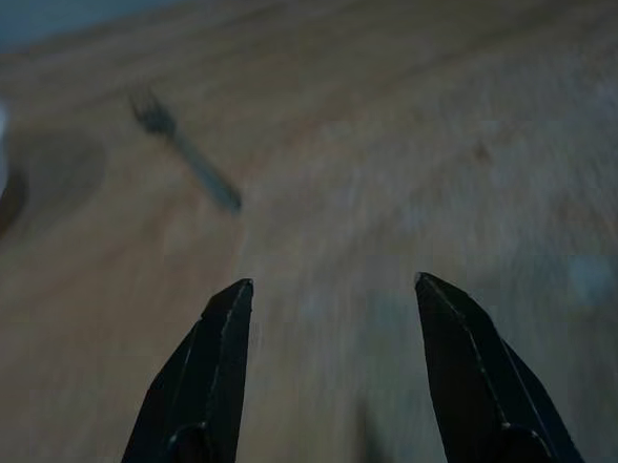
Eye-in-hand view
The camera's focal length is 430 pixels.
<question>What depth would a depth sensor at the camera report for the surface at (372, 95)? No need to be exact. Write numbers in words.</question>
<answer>sixteen inches</answer>
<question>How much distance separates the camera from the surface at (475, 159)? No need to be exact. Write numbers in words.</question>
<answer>twelve inches</answer>
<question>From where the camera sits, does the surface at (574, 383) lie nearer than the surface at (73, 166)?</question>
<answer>yes</answer>
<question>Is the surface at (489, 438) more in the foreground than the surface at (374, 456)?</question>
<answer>yes</answer>
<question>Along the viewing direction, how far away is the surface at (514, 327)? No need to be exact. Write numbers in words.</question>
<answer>eight inches</answer>
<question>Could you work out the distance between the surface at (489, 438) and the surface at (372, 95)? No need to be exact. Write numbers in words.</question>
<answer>fifteen inches</answer>
